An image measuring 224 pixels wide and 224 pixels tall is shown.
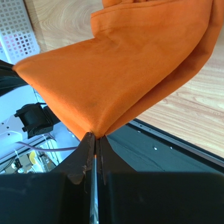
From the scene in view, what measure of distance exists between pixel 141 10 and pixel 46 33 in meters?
0.349

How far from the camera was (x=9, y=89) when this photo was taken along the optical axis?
0.264m

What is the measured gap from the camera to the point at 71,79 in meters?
0.188

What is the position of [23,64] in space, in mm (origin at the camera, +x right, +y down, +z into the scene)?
(-103, -54, 224)

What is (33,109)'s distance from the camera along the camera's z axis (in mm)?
537

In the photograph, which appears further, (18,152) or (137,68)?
(18,152)

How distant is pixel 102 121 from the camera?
5.40 inches

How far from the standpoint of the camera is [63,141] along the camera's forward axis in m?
0.813

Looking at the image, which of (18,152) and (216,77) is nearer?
(216,77)

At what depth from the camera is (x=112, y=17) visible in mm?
275

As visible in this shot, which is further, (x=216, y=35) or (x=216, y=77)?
(x=216, y=77)

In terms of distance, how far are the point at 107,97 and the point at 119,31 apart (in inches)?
5.97

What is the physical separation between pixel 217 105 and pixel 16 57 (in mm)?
503

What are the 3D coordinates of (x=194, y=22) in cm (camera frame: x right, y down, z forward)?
(8.3, -9.0, 20.7)

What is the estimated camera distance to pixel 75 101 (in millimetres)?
159

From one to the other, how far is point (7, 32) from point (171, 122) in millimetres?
463

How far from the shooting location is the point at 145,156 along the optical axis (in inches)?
15.86
